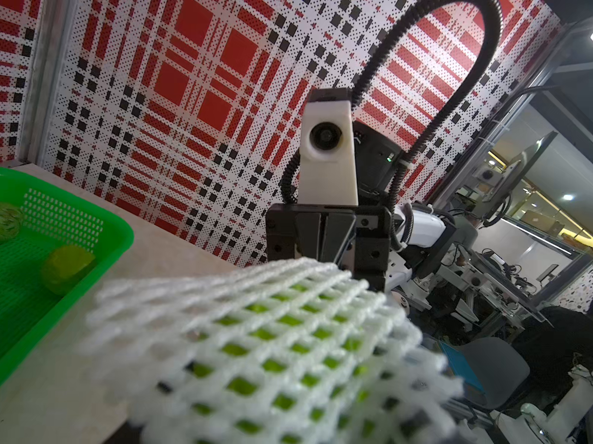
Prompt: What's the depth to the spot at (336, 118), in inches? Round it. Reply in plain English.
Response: It's 6 inches away.

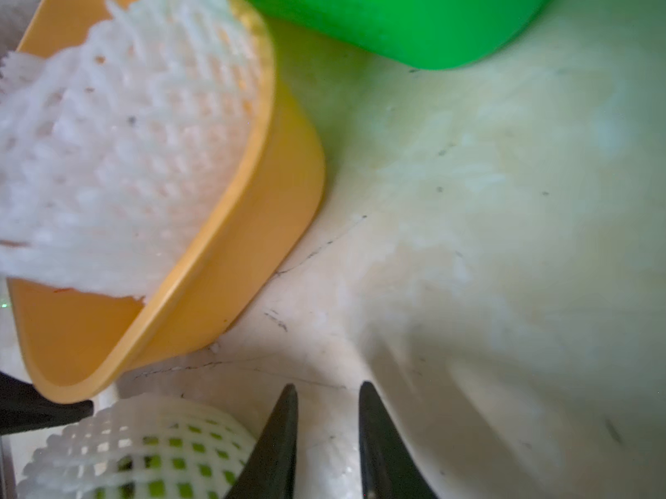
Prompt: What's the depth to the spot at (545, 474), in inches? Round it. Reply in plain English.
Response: It's 4 inches away.

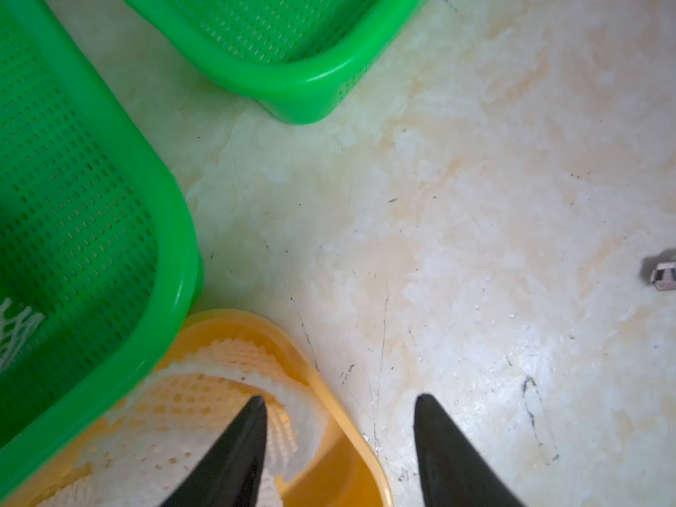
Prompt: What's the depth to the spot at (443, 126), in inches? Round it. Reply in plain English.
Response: It's 9 inches away.

